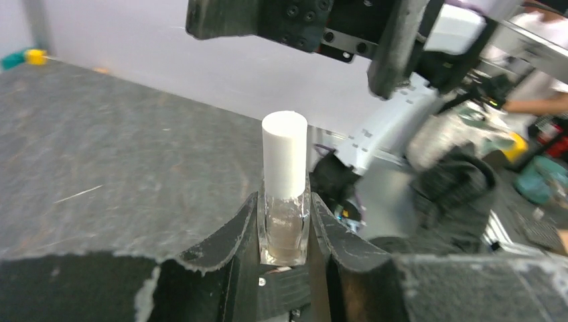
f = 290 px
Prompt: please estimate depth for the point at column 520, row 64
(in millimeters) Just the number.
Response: 817

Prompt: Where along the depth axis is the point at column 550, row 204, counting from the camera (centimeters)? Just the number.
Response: 231

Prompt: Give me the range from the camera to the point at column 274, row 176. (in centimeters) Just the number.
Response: 11

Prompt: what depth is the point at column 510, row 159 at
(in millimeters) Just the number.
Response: 2698

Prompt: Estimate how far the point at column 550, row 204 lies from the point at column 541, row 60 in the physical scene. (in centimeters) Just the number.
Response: 218

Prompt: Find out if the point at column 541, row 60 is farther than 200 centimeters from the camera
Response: nope

